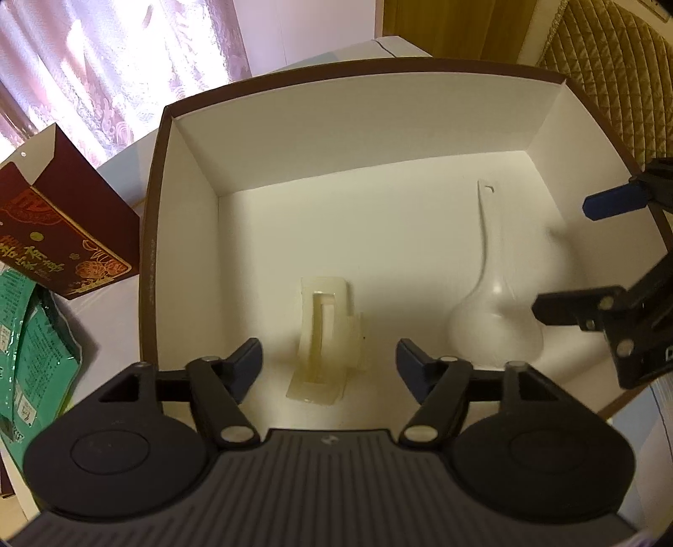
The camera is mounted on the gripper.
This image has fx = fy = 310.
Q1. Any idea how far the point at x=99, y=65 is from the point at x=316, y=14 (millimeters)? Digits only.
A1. 849

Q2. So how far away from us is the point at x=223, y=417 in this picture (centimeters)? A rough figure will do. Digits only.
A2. 7

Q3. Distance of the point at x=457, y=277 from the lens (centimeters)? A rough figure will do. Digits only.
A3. 24

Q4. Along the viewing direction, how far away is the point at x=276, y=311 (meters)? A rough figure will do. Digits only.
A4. 0.24

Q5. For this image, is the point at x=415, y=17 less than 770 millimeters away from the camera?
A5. Yes

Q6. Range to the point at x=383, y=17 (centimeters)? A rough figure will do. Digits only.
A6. 35

